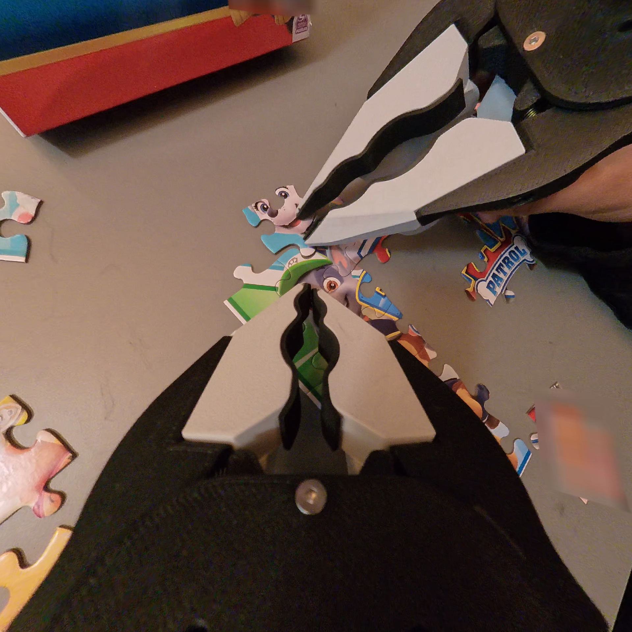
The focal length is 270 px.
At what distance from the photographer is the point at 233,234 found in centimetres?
15.2

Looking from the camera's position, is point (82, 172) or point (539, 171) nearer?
point (539, 171)

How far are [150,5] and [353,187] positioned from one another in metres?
0.13

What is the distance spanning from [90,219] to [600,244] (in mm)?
320

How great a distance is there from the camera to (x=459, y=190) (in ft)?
0.34

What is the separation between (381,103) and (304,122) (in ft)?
0.26

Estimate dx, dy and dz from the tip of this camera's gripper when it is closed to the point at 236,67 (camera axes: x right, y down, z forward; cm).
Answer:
(-5.4, -15.2, 2.5)

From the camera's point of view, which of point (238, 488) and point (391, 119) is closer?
point (238, 488)

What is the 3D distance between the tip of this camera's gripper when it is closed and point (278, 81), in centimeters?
15.5

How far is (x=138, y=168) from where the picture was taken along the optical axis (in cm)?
14.6

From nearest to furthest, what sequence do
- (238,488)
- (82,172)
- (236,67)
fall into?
(238,488) < (82,172) < (236,67)

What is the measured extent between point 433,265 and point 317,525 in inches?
6.92

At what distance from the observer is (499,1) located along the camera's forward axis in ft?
0.32

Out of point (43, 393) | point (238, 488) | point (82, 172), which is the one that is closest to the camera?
point (238, 488)

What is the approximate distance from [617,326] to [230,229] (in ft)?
0.98

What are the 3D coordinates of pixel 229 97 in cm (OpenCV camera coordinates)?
(-5.6, -14.1, 17.1)

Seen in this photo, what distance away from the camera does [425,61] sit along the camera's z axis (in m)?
0.11

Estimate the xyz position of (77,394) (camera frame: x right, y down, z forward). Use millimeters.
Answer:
(-105, 34, 116)

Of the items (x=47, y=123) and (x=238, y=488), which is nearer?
(x=238, y=488)

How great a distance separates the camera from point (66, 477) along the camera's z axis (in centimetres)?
10.9

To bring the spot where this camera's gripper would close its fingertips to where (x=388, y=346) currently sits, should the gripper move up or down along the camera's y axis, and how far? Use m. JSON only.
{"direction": "down", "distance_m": 0.025}

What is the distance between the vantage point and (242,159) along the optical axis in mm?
164

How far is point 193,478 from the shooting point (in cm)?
5.6

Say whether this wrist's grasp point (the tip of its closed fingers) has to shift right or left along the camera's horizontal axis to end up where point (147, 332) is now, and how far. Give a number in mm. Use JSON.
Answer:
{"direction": "left", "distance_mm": 82}

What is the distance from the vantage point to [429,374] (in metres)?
0.08

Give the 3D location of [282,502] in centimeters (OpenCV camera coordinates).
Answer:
(-0.6, 3.5, 4.9)

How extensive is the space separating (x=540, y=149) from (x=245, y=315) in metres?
0.14
